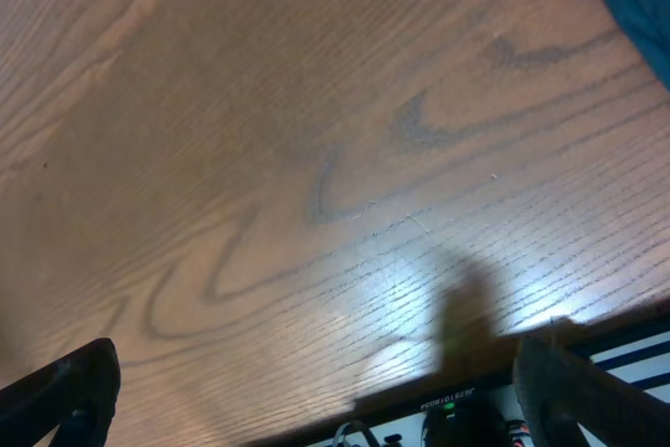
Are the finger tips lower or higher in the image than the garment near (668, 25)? lower
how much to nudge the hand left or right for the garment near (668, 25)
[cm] right by 19.1
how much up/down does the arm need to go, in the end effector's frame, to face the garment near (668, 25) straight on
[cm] up by 7.8
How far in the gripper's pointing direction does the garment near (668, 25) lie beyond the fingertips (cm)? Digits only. 17.0
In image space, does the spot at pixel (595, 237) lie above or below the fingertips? above
